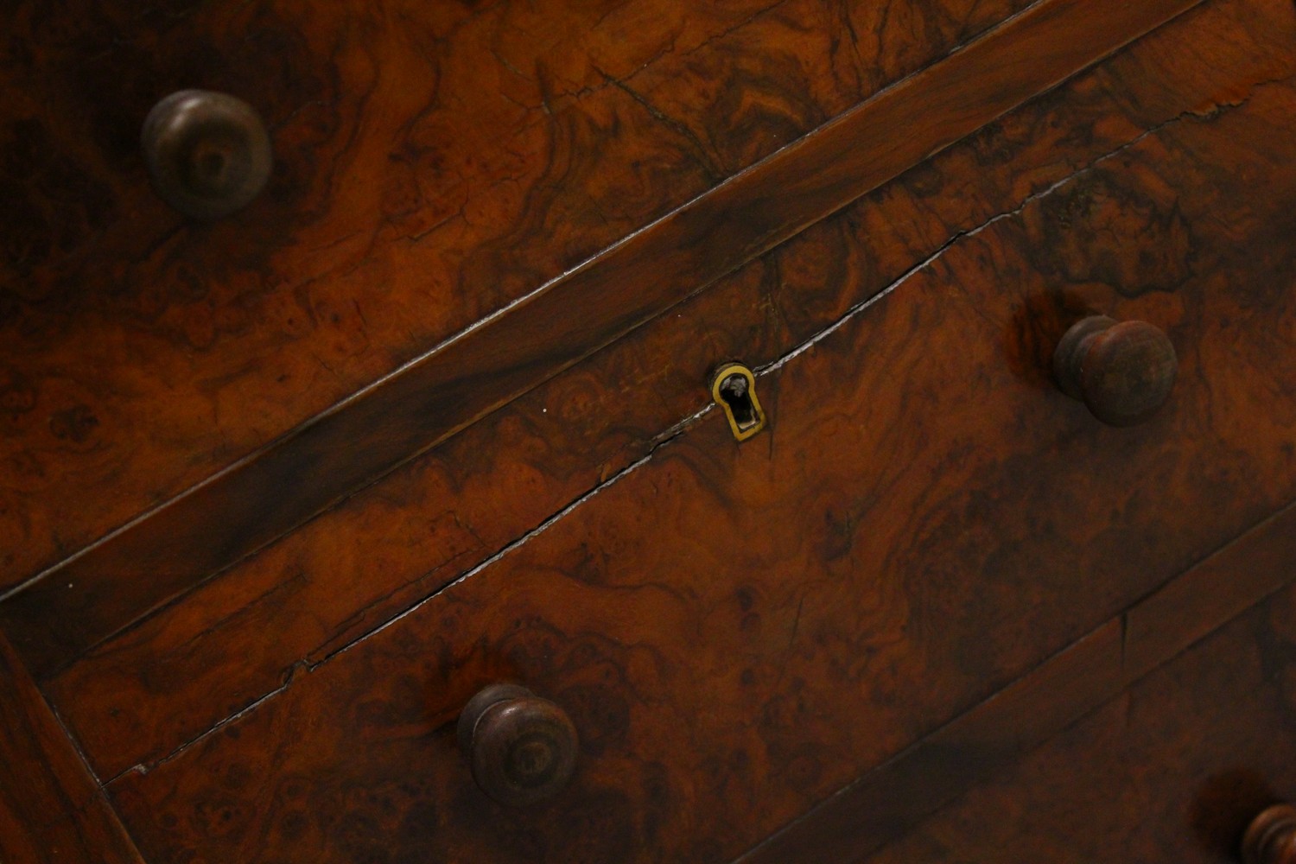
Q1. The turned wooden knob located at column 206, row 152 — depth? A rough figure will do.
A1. Roughly 22 inches

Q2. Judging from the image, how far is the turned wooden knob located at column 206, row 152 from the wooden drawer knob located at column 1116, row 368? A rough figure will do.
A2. Roughly 12 inches

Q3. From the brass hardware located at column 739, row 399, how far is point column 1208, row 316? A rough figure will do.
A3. Roughly 7 inches

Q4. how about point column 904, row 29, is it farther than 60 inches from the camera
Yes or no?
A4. No

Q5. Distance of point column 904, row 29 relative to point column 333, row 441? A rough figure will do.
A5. Roughly 9 inches

